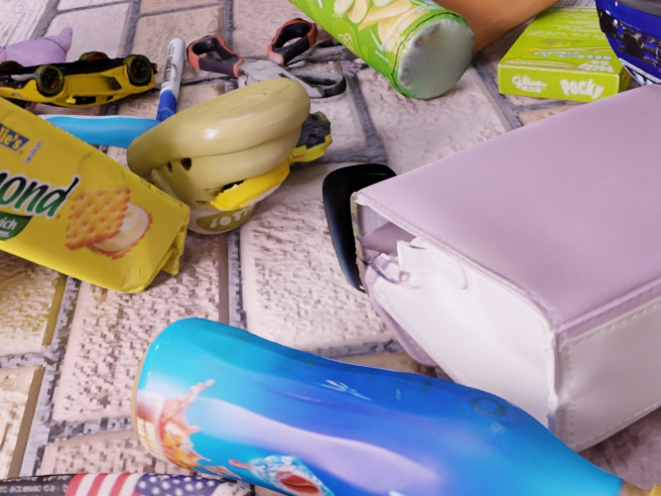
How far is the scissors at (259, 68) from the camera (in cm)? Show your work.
Edge pixels: (188, 60), (342, 74)
True span across the view ≈ 13.2 cm
Span in pixels = √((342 − 188)² + (74 − 60)²) = 155 px
Focal length ≈ 920 px
Depth = focal length × true span / span in pixels = 920 × 13.2 / 155 = 78.3 cm
